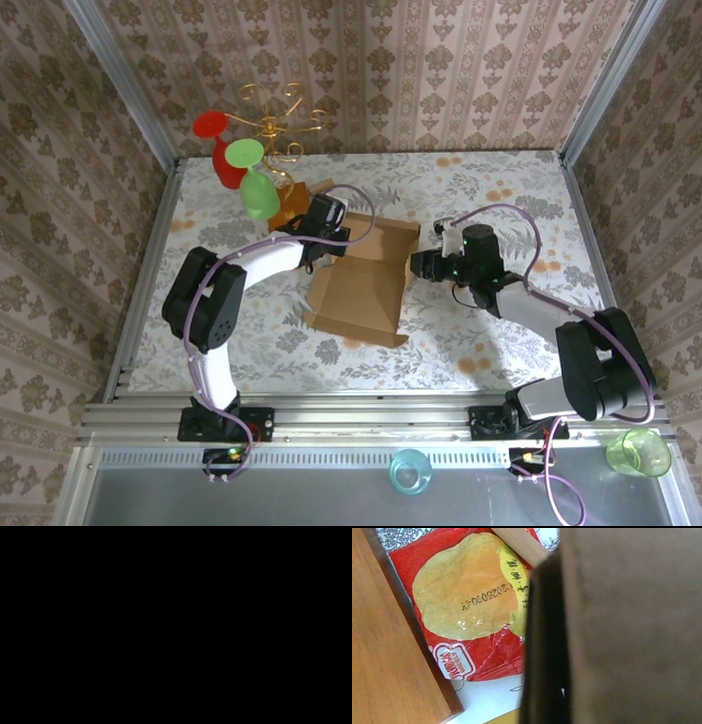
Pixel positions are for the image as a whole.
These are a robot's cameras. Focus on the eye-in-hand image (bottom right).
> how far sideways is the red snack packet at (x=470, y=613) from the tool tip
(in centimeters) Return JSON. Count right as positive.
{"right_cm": -4.4}
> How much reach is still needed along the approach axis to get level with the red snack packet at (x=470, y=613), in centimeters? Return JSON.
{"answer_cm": 5.3}
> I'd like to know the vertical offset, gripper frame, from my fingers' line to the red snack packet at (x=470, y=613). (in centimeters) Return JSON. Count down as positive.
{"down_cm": -0.7}
